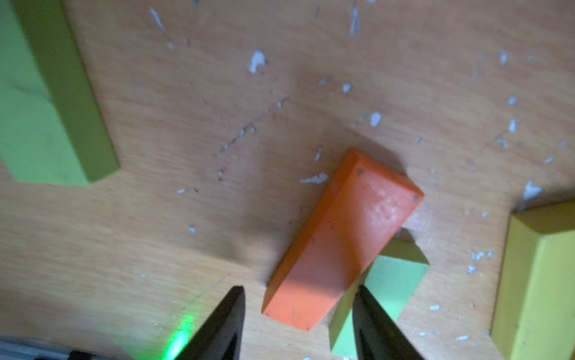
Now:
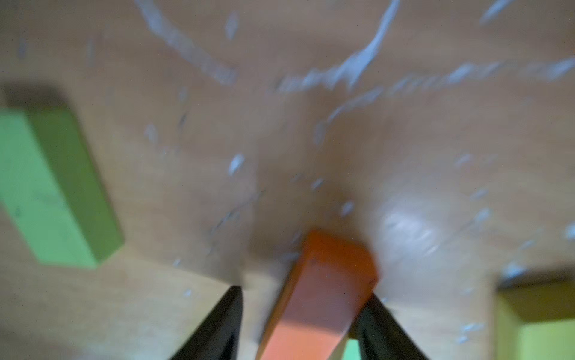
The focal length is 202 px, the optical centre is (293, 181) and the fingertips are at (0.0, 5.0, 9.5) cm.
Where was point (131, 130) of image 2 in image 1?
[129, 13]
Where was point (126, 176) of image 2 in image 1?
[122, 78]
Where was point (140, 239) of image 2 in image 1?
[138, 162]
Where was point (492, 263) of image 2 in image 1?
[510, 184]
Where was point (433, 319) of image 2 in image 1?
[447, 247]
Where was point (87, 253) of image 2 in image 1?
[77, 170]
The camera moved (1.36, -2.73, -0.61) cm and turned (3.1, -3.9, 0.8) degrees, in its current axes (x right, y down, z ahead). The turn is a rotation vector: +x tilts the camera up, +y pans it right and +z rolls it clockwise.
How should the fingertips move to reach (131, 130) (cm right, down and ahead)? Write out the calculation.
In image 1: (129, 13)
Lens distortion: small
Without the rotation = (129, 13) rotated by (-3.1, 3.9, -0.8) degrees = (155, 40)
Shift in y = 40 − 130 = -90 px
Pixels from centre = 40 − 181 = -141 px
Depth = (focal length × move down − pixels from centre × move ahead) / shift = (202 × (-2.73) − (-141) × (-0.61)) / (-90) = (-551.46 − 86.01) / (-90) = -637.47 / (-90) = 7.1 cm
Right of the camera = (x − centre x) × depth / focal length = (131 − 293) × 7.1 / 202 = -5.7 cm
Down from the camera = (y − centre y) × depth / focal length = (130 − 181) × 7.1 / 202 = -1.8 cm
From the fingertips = (right, down, depth) − fingertips = (-5.7, -1.8, 7.1) − (0.0, 5.0, 9.5) = (-5.7, -6.8, -2.4) cm
Between the fingers? no
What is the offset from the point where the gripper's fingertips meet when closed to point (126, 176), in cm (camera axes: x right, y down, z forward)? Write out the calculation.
In image 1: (122, 78)
Lens distortion: small
Without the rotation = (122, 78) rotated by (-3.1, 3.9, -0.8) degrees = (147, 98)
Shift in y = 98 − 176 = -78 px
Pixels from centre = 98 − 181 = -83 px
Depth = (focal length × move down − pixels from centre × move ahead) / shift = (202 × (-2.73) − (-83) × (-0.61)) / (-78) = (-551.46 − 50.63) / (-78) = -602.09 / (-78) = 7.7 cm
Right of the camera = (x − centre x) × depth / focal length = (126 − 293) × 7.7 / 202 = -6.4 cm
Down from the camera = (y − centre y) × depth / focal length = (176 − 181) × 7.7 / 202 = -0.2 cm
From the fingertips = (right, down, depth) − fingertips = (-6.4, -0.2, 7.7) − (0.0, 5.0, 9.5) = (-6.4, -5.2, -1.8) cm
Between the fingers? no
